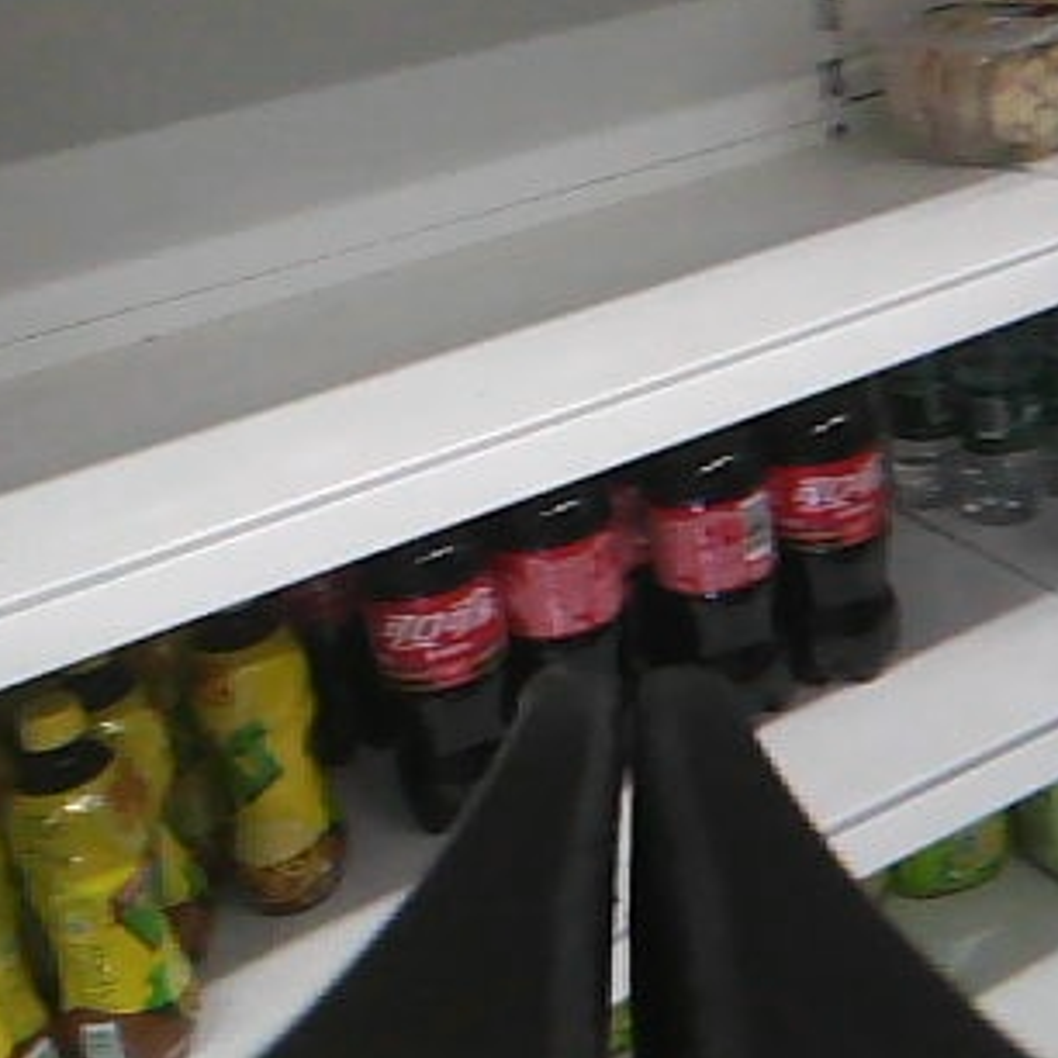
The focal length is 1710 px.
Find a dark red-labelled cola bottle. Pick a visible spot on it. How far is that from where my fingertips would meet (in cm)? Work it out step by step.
Where the fingertips would meet: pixel (620, 802), depth ≈ 12.0 cm
Dark red-labelled cola bottle: pixel (824, 444), depth ≈ 105.0 cm
Forward = object depth - fingertip depth = 105.0 - 12.0 = 93.0 cm
Right of the fingertips ≈ 12.6 cm
Down from the fingertips ≈ 1.2 cm
Total distance = √(forward² + right² + down²) = √(93.0² + 12.6² + 1.2²) = 93.9 cm
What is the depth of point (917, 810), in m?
0.991
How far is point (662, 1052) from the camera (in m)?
0.096
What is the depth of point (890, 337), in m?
0.893
